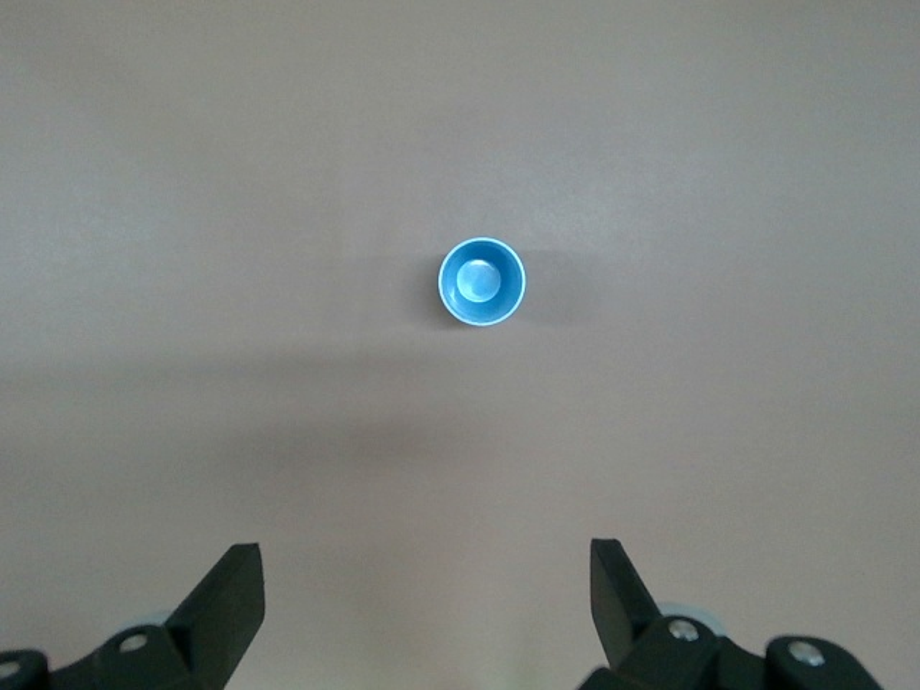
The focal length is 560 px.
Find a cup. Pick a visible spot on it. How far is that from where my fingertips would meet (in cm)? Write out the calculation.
Where the fingertips would meet: pixel (427, 549), depth ≈ 16.4 cm
Cup: pixel (483, 281), depth ≈ 59.4 cm
Ahead = object depth − fingertip depth = 59.4 − 16.4 = 43.0 cm
Right of the fingertips ≈ 3.2 cm
Down from the fingertips ≈ -13.0 cm
Total distance = √(ahead² + right² + down²) = √(43.0² + 3.2² + (-13.0)²) = 45.0 cm
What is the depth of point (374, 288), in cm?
60.2
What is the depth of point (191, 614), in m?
0.115
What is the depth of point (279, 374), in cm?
61.8
